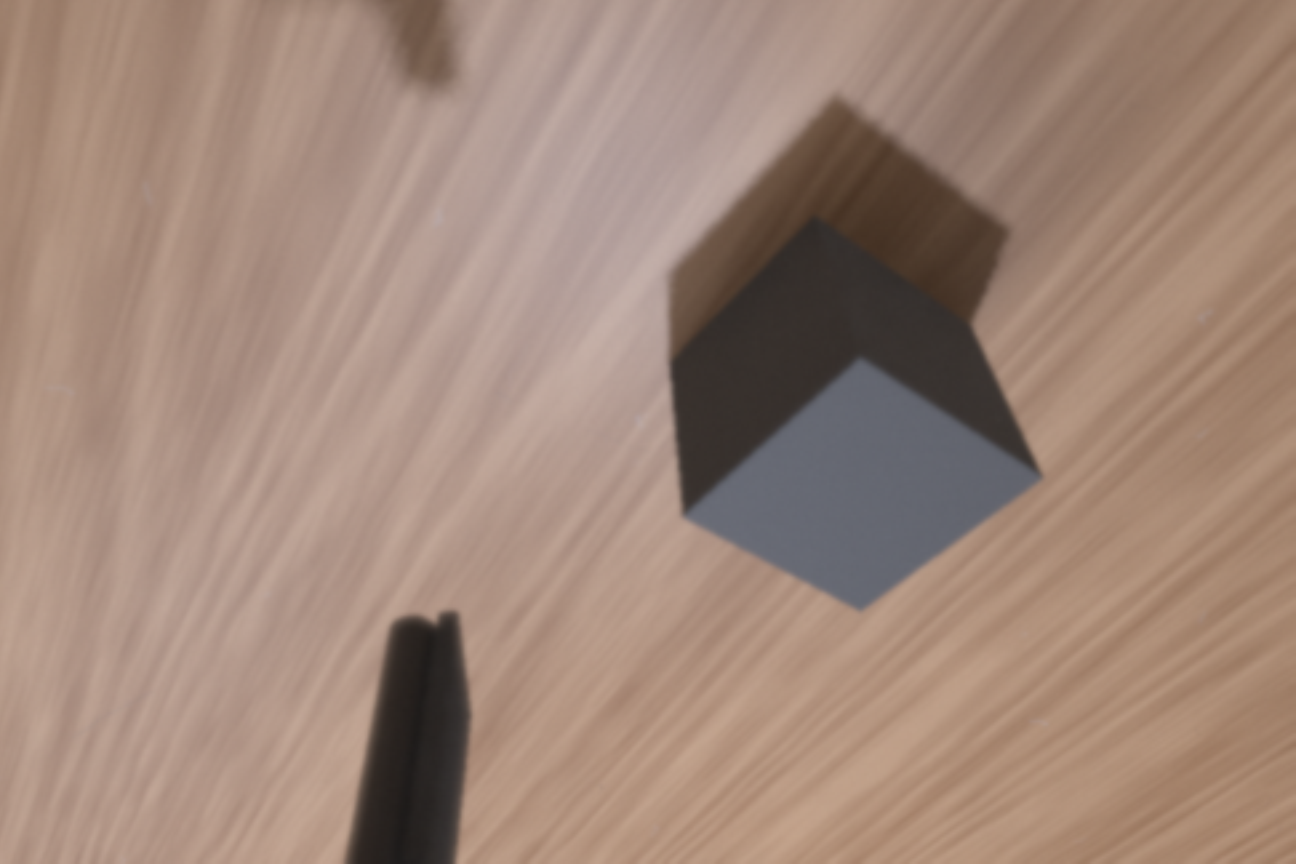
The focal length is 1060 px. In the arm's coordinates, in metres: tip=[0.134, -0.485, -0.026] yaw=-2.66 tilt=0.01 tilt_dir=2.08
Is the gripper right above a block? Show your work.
Block: at (841, 422)
Where the gripper would land: (892, 429)
Gap right in the picture ≈ -0.007 m
Gap up in the picture ≈ 0.001 m
Picture right, in the arm's axes = (cos(yaw), sin(yaw)) = (cos(-2.66), sin(-2.66)) = (-0.886, -0.463)
Picture up, in the arm's axes = (-sin(yaw), cos(yaw)) = (0.463, -0.886)
Move = gap right × picture right + gap up × picture up = -0.007 × (-0.886, -0.463) + 0.001 × (0.463, -0.886) = (0.007, 0.002) m
Target = tip + move = (0.134, -0.485) + (0.007, 0.002) = (0.141, -0.483) m
Distance to move = √(0.007² + 0.002²) = 0.007 m
Lined up (within 0.02 m)? 0.007 < 0.02, so yes
